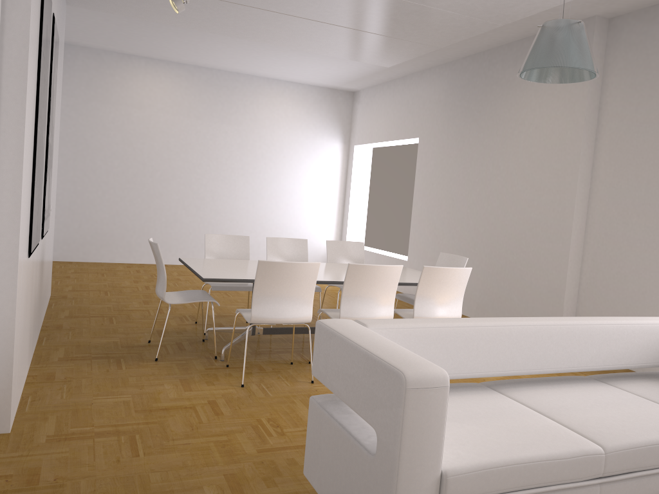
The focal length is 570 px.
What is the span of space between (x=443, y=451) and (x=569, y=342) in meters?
1.36

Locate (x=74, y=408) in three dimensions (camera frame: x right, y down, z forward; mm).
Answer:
(-1546, 1052, 3467)

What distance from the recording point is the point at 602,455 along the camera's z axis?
2228 millimetres

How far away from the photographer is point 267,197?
34.9 ft

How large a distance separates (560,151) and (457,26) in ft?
5.72

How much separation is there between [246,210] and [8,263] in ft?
24.8

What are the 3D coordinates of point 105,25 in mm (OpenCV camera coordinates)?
(-3075, -2875, 7822)

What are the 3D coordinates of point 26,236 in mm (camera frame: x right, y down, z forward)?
(-1786, 8, 3366)

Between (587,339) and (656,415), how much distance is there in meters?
0.50

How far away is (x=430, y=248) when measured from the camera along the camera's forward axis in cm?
842

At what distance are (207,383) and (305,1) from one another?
3.78 m

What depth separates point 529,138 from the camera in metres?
6.65

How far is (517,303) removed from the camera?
6689 mm

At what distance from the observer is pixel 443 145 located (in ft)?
27.1

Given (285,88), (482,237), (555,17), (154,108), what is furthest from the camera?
(285,88)

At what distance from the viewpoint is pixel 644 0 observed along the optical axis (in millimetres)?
5381

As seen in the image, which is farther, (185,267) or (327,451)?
(185,267)

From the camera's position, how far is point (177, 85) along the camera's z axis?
9.84m

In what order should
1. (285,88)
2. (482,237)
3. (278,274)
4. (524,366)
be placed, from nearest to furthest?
(524,366) < (278,274) < (482,237) < (285,88)

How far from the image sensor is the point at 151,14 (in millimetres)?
6535

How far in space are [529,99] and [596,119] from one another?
91cm

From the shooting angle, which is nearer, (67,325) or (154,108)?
(67,325)

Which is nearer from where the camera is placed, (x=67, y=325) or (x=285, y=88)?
(x=67, y=325)
